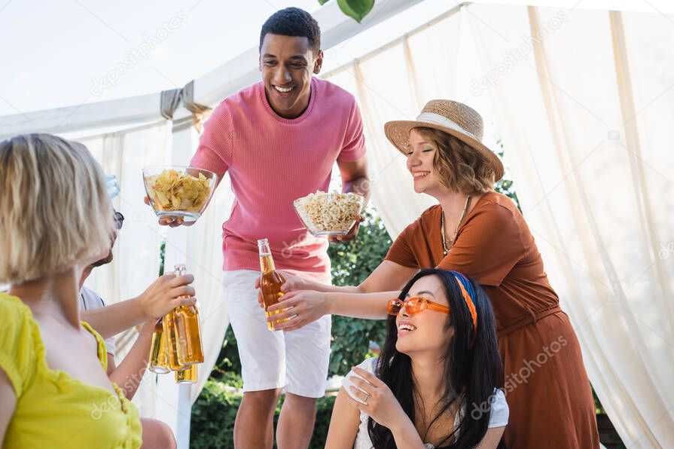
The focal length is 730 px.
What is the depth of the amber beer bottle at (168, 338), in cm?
202.0
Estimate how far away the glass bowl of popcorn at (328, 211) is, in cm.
249.6
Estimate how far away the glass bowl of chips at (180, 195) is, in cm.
233.6
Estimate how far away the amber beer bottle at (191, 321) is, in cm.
202.1
